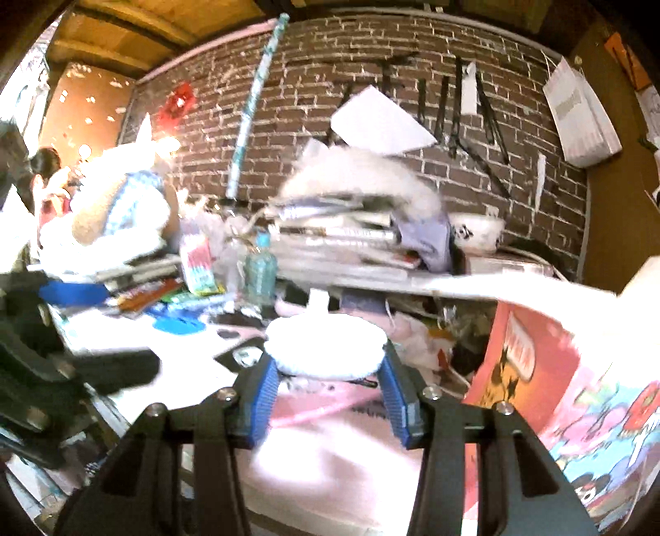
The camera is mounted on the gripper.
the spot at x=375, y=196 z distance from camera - 45.2 cm.
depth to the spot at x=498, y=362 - 14.3 cm.
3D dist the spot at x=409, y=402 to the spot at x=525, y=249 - 48.7 cm.
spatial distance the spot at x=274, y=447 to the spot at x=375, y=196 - 42.7 cm.
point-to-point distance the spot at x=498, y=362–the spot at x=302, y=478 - 15.4 cm.
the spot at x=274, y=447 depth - 14.8 cm.
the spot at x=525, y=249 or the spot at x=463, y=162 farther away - The spot at x=463, y=162.
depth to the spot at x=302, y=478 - 12.5 cm.
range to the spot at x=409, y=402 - 7.2 cm.
